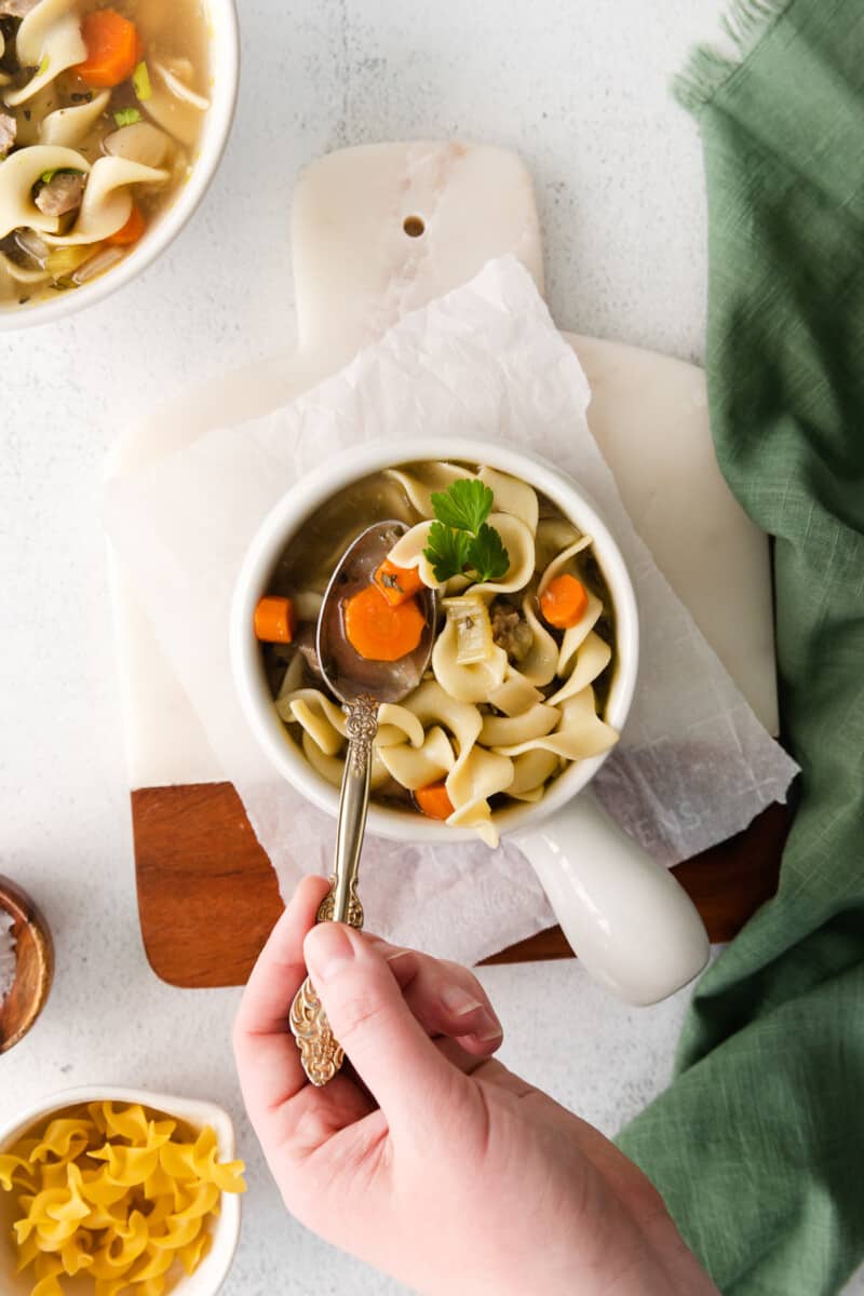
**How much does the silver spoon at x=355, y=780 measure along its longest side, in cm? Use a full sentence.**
In real life, the silver spoon at x=355, y=780 is about 17.6 cm long.

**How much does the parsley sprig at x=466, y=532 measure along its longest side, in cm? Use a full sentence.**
In real life, the parsley sprig at x=466, y=532 is about 3.1 cm long.

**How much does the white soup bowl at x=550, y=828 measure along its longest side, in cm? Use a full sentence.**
In real life, the white soup bowl at x=550, y=828 is about 19.4 cm long.

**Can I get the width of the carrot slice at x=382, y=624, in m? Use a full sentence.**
For the carrot slice at x=382, y=624, the width is 0.026 m.

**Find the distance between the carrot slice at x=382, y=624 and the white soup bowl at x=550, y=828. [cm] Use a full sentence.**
The estimated distance from the white soup bowl at x=550, y=828 to the carrot slice at x=382, y=624 is 8.2 cm.

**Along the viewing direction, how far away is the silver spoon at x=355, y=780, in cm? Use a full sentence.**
The silver spoon at x=355, y=780 is at a depth of 58.4 cm.

